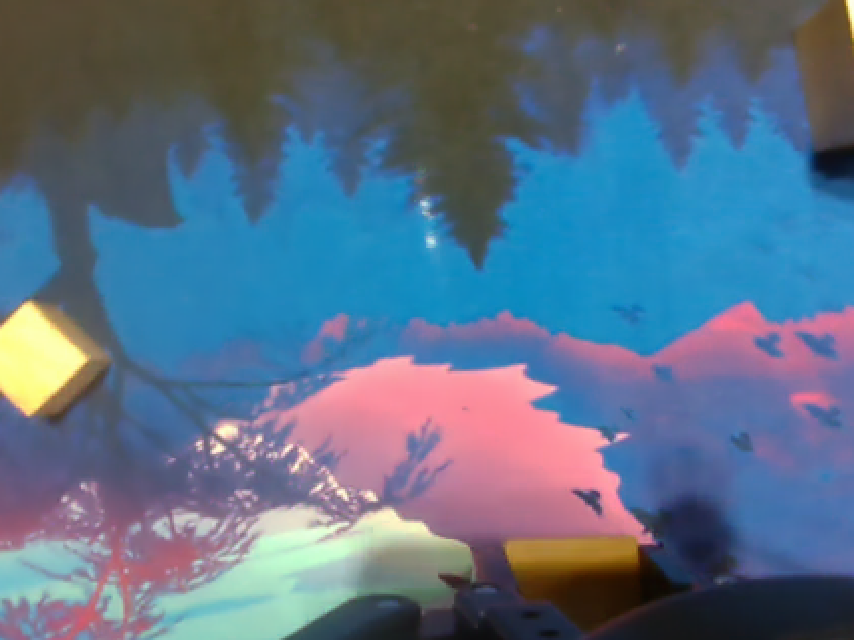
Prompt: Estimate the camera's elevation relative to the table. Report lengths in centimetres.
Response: 36.2 centimeters

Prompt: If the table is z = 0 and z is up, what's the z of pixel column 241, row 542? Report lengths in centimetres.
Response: 0.0 centimeters

